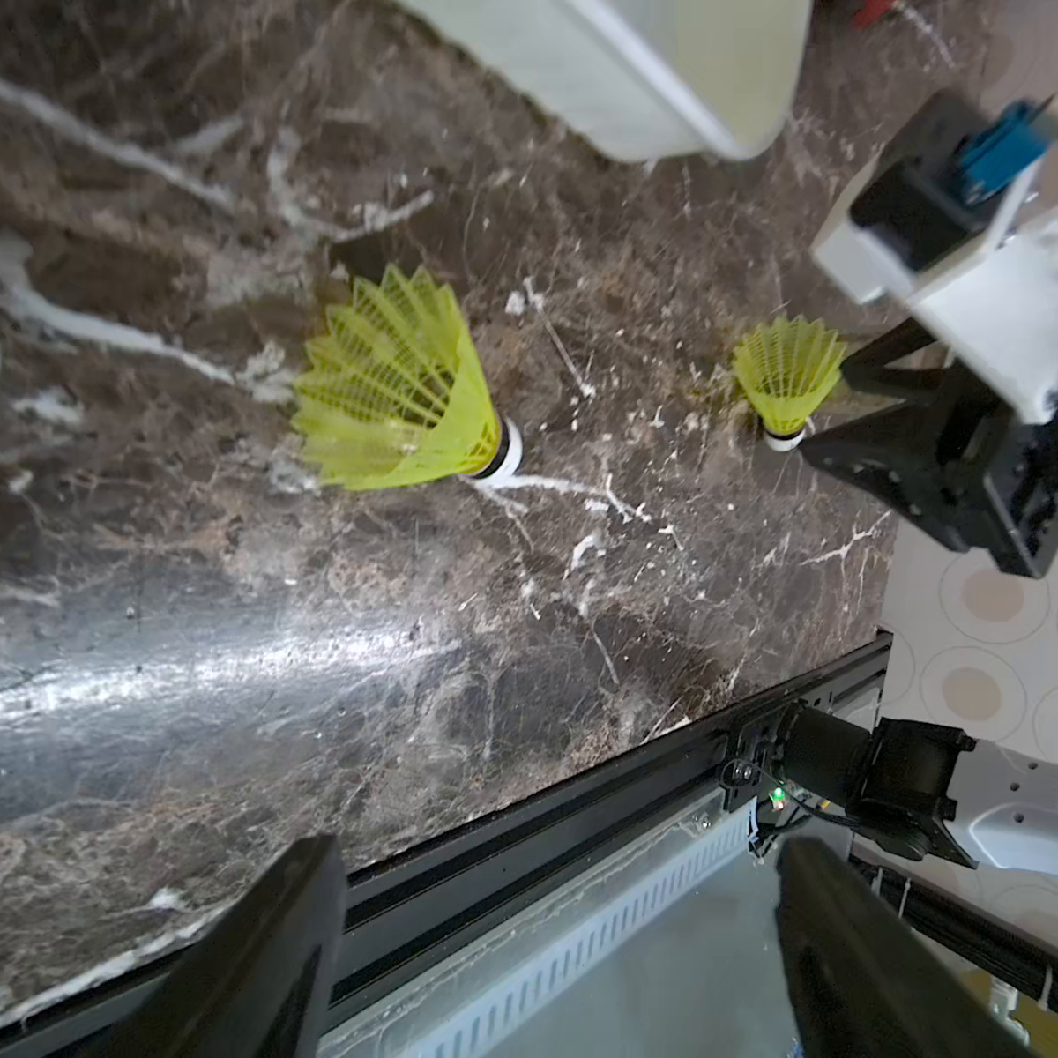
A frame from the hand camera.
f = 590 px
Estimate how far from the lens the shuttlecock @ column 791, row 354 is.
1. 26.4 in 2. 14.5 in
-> 2
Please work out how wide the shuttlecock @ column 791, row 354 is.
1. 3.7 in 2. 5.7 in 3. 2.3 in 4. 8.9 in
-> 3
